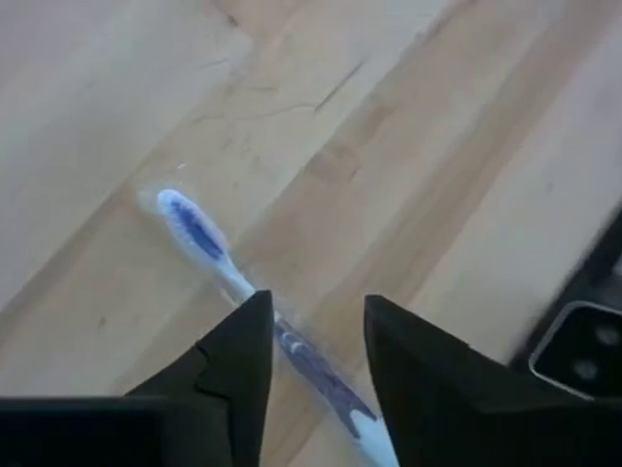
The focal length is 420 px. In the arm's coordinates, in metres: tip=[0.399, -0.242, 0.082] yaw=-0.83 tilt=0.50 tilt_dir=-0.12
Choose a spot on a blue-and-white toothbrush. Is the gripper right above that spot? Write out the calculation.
Blue-and-white toothbrush: at (197, 235)
Where the gripper would land: (247, 281)
Gap right in the picture: about -0.019 m
Gap up in the picture: about 0.018 m
Picture right, in the arm's axes = (cos(yaw), sin(yaw)) = (cos(-0.83), sin(-0.83)) = (0.675, -0.738)
Picture up, in the arm's axes = (-sin(yaw), cos(yaw)) = (0.738, 0.675)
Move = gap right * picture right + gap up * picture up = -0.019 * (0.675, -0.738) + 0.018 * (0.738, 0.675) = (0.000, 0.026) m
Target = tip + move = (0.399, -0.242) + (0.000, 0.026) = (0.399, -0.216) m
Length of the move = sqrt(0.000^2 + 0.026^2) = 0.026 m
Lined up (within 0.02 m)? 0.026 >= 0.02, so no
